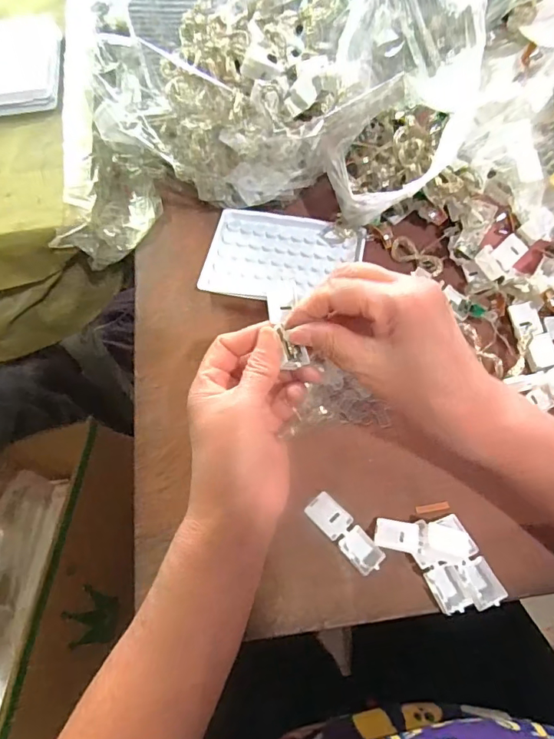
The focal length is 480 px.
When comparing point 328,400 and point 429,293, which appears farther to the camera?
point 328,400

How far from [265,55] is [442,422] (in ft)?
0.972

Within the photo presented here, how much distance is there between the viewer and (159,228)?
44.5cm

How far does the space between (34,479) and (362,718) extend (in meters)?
0.682

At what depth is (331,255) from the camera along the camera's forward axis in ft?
1.382

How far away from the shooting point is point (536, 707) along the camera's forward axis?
464 mm

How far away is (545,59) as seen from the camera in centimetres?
38.9

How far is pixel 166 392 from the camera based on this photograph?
37.1 cm

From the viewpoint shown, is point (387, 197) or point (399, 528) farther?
point (387, 197)

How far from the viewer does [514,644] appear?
0.491 metres

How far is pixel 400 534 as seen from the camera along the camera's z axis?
306 mm

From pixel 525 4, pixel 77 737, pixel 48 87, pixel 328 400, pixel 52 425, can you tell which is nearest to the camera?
pixel 77 737

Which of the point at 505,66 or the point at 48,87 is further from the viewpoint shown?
the point at 48,87

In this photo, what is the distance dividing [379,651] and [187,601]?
396 mm

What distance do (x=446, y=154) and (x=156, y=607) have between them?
353mm

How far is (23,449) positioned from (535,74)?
0.837 metres

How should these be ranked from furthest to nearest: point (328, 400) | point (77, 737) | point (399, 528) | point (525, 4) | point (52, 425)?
1. point (52, 425)
2. point (525, 4)
3. point (328, 400)
4. point (399, 528)
5. point (77, 737)

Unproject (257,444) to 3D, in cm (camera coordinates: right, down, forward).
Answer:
(-1.1, 4.2, 27.2)

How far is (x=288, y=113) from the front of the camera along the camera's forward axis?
379 mm

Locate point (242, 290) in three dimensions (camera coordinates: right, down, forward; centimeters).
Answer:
(-2.9, -6.6, 40.8)

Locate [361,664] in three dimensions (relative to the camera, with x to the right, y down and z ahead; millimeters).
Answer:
(95, 334, 549)

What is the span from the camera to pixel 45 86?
46.9cm

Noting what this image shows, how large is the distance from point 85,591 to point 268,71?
0.562 meters
